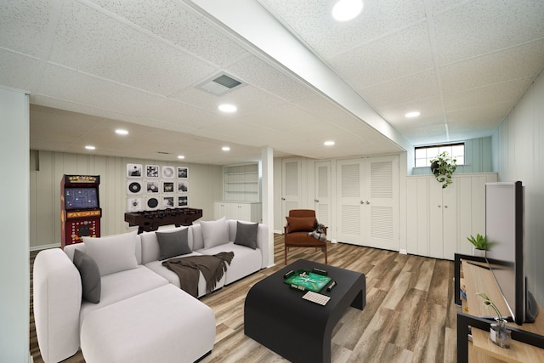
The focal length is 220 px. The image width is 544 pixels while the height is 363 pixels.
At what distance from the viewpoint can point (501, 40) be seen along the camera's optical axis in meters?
1.42

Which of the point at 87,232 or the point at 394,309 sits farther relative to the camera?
the point at 87,232

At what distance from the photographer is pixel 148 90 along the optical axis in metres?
1.79

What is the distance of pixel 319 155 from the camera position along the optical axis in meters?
5.28

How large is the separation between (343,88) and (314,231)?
276cm

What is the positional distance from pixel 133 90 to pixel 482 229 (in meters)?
5.52

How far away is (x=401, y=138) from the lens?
13.4ft

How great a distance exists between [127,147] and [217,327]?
14.1 feet

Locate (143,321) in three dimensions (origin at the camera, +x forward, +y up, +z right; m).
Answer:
(1.66, -1.05, -0.96)

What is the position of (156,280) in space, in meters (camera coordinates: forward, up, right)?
(2.36, -1.06, -1.22)

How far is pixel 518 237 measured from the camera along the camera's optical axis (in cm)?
123

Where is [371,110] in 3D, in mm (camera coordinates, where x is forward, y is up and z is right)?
(2723, 863, 1222)

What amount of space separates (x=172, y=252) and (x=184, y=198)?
16.4ft

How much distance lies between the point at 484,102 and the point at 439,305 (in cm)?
238

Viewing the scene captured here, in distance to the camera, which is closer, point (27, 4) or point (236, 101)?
point (27, 4)

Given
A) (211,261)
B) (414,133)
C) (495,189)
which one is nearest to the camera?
(495,189)

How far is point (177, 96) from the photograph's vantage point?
1.91 m

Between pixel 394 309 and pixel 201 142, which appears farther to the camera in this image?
pixel 201 142

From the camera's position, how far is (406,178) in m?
4.68

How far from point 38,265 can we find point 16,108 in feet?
4.52

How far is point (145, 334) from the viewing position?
154 centimetres

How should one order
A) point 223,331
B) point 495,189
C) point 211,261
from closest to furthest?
point 495,189 < point 223,331 < point 211,261

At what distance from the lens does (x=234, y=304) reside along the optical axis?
8.72 ft
